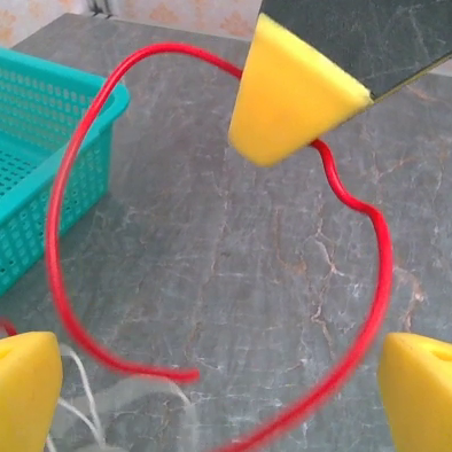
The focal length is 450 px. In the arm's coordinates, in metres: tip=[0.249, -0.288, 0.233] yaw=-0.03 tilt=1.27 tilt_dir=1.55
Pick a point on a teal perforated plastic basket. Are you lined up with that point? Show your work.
Teal perforated plastic basket: at (80, 100)
Going straight down, the gripper lands: below the picture
Gap right in the picture ≈ -0.131 m
Gap up in the picture ≈ 0.312 m
Picture right, in the arm's axes = (cos(yaw), sin(yaw)) = (cos(-0.03), sin(-0.03)) = (1.000, -0.030)
Picture up, in the arm's axes = (-sin(yaw), cos(yaw)) = (0.030, 1.000)
Move = gap right × picture right + gap up × picture up = -0.131 × (1.000, -0.030) + 0.312 × (0.030, 1.000) = (-0.122, 0.316) m
New position = tip + move = (0.249, -0.288) + (-0.122, 0.316) = (0.127, 0.028) m
Distance to move = √((-0.122)² + 0.316²) = 0.339 m
Lined up (within 0.02 m)? 0.339 ≥ 0.02, so no
